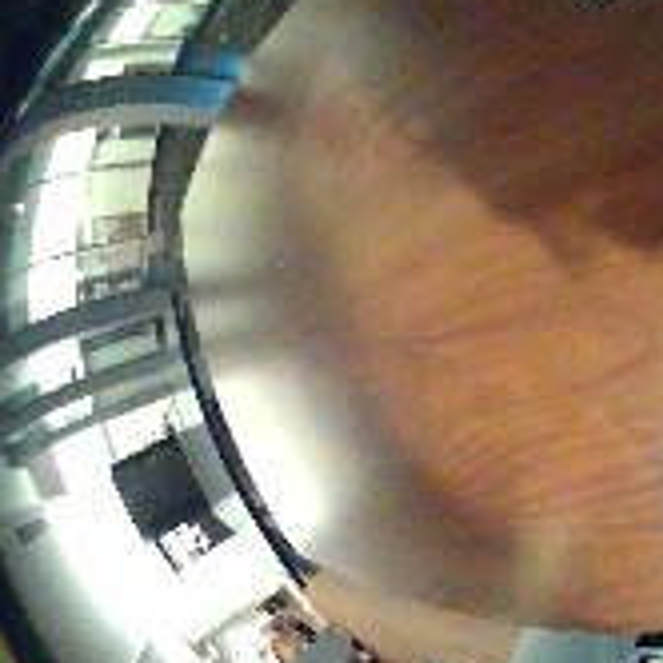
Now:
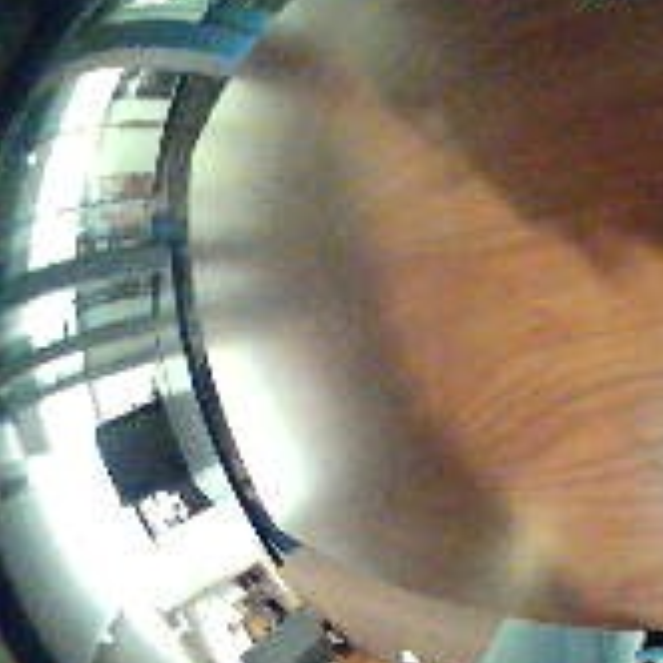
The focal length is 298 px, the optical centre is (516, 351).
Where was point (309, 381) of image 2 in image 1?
[318, 409]
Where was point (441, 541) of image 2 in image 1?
[458, 555]
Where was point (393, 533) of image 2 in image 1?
[412, 550]
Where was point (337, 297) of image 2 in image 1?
[337, 327]
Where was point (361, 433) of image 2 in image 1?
[372, 456]
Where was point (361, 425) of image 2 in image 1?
[372, 449]
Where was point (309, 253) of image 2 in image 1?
[306, 286]
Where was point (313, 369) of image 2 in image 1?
[321, 397]
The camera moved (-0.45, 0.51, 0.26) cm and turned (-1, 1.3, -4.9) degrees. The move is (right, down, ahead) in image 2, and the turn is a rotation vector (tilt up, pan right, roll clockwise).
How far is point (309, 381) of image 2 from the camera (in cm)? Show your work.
Match in image 1: (318, 409)
Lens distortion: too large to triangulate
Estimated depth ≈ 17.8 cm
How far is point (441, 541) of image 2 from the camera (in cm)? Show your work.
Match in image 1: (458, 555)
Lens distortion: too large to triangulate
Estimated depth ≈ 16.4 cm
